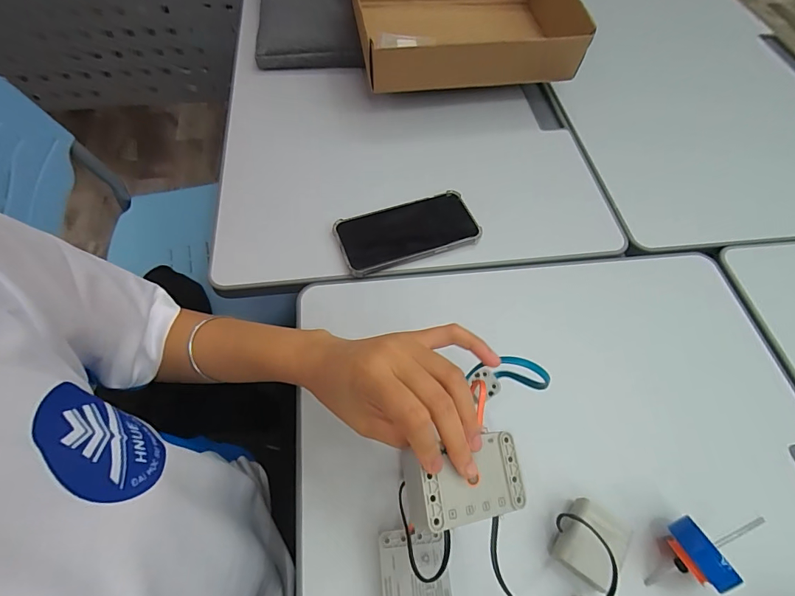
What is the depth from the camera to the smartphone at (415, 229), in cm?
49.0
